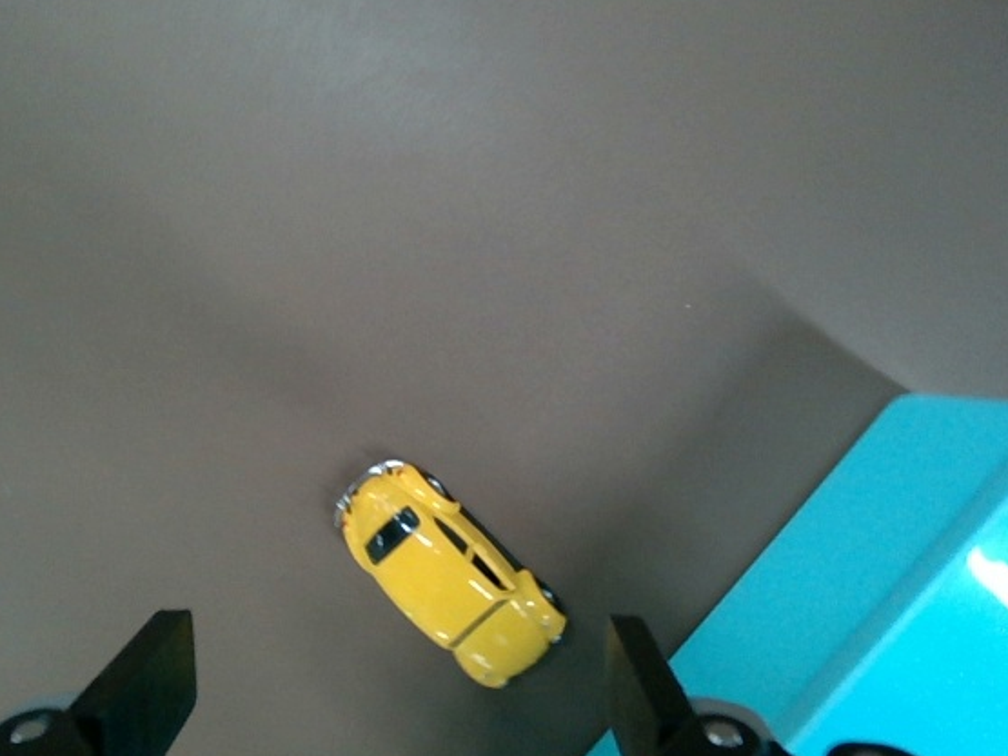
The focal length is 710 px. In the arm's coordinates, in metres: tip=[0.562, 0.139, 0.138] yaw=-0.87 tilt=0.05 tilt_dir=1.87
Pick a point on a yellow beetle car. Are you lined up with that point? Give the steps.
Yellow beetle car: pixel (445, 573)
Where the gripper would land: (439, 488)
Gap right in the image ≈ 0.003 m
Gap up in the image ≈ -0.031 m
Image right, in the arm's axes = (cos(yaw), sin(yaw)) = (cos(-0.87), sin(-0.87)) = (0.645, -0.764)
Image up, in the arm's axes = (-sin(yaw), cos(yaw)) = (0.764, 0.645)
Move = gap right × image right + gap up × image up = 0.003 × (0.645, -0.764) + (-0.031) × (0.764, 0.645) = (-0.022, -0.022) m
Target = tip + move = (0.562, 0.139) + (-0.022, -0.022) = (0.540, 0.117) m
Distance to move = √((-0.022)² + (-0.022)²) = 0.031 m
Lined up (within 0.02 m)? 0.031 ≥ 0.02, so no
